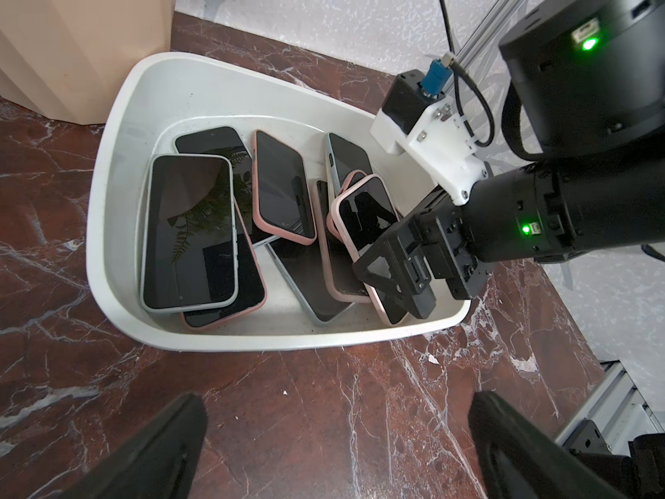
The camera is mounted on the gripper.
**Please compare the marble tabletop at (328, 367) and the spot at (213, 337) and say which is nearer to the camera.**
The spot at (213, 337), it seems.

**So how far away from us is the spot at (426, 444) in this picture?**
Around 29.5 cm.

**Work out whether the spot at (349, 364) or the white storage box at (120, 216) is the more distant one.**
The spot at (349, 364), I'd say.

